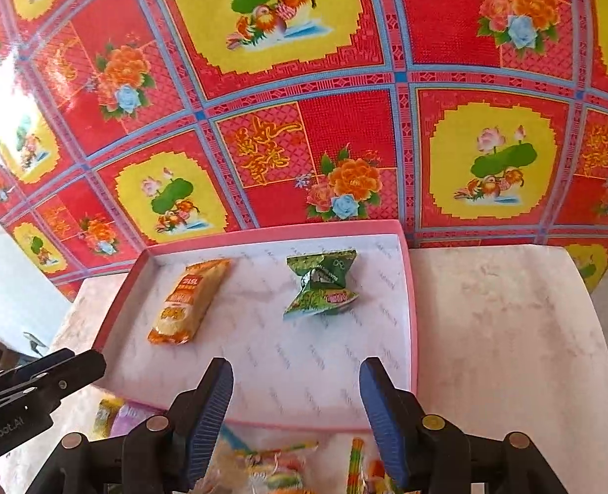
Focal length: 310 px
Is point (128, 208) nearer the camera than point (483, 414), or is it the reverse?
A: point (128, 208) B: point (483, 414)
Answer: B
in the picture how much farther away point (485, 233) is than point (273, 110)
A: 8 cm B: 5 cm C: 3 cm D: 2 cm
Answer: B
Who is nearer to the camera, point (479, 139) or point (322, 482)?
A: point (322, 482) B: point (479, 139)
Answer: A
